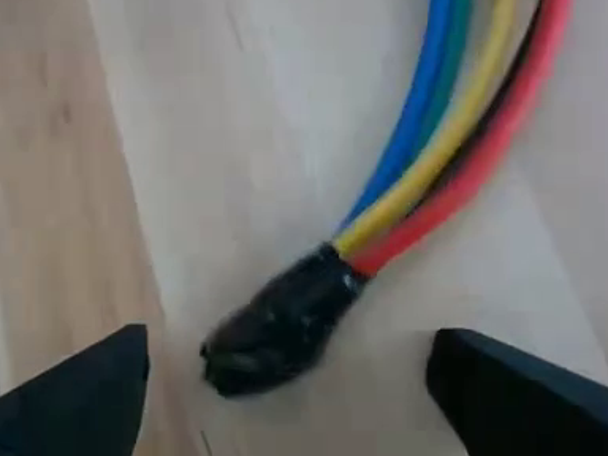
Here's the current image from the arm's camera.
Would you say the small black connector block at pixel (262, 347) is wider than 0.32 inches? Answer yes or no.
Yes.
